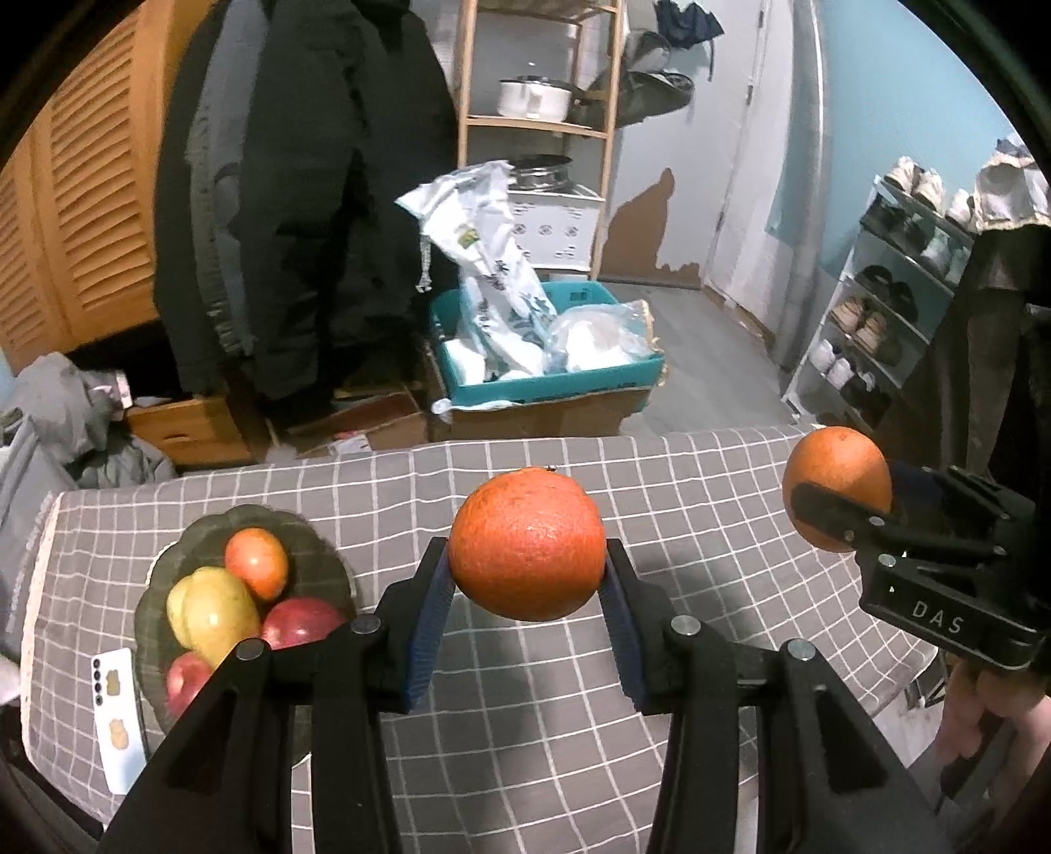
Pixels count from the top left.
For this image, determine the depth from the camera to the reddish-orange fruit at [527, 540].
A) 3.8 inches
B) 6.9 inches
A) 3.8 inches
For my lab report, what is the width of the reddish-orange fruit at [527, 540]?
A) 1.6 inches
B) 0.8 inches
A) 1.6 inches
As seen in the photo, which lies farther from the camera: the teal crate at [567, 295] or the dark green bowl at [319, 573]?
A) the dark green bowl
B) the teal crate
B) the teal crate
